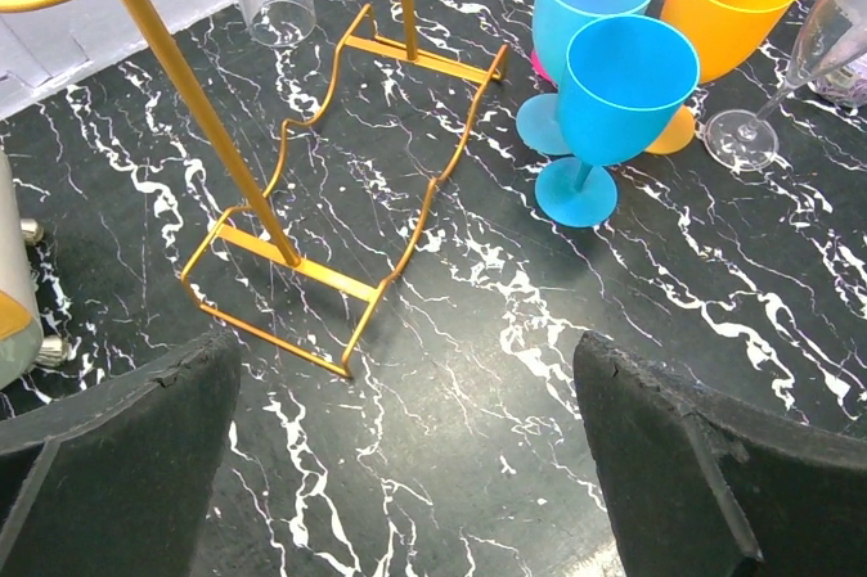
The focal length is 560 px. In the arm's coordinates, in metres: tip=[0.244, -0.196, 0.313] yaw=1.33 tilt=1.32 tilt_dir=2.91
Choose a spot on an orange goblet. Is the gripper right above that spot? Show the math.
Orange goblet: pixel (714, 18)
Where the gripper would land: (421, 465)
Error right in the image: about 0.210 m
Error up in the image: about 0.280 m
Image right, in the arm's axes = (cos(yaw), sin(yaw)) = (cos(1.33), sin(1.33)) = (0.238, 0.971)
Image up, in the arm's axes = (-sin(yaw), cos(yaw)) = (-0.971, 0.238)
Move = error right * image right + error up * image up = 0.210 * (0.238, 0.971) + 0.280 * (-0.971, 0.238) = (-0.222, 0.271) m
New position = tip + move = (0.244, -0.196) + (-0.222, 0.271) = (0.022, 0.075) m
Distance to move = sqrt((-0.222)^2 + 0.271^2) = 0.350 m
Lined up (within 0.02 m)? 0.350 >= 0.02, so no
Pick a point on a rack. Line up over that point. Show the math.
Rack: pixel (282, 256)
Where the gripper would land: (421, 465)
Error right in the image: about -0.107 m
Error up in the image: about 0.152 m
Image right, in the arm's axes = (cos(yaw), sin(yaw)) = (cos(1.33), sin(1.33)) = (0.238, 0.971)
Image up, in the arm's axes = (-sin(yaw), cos(yaw)) = (-0.971, 0.238)
Move = error right * image right + error up * image up = -0.107 * (0.238, 0.971) + 0.152 * (-0.971, 0.238) = (-0.173, -0.068) m
New position = tip + move = (0.244, -0.196) + (-0.173, -0.068) = (0.071, -0.264) m
Distance to move = sqrt((-0.173)^2 + (-0.068)^2) = 0.186 m
Lined up before moving (within 0.02 m)? 0.186 >= 0.02, so no
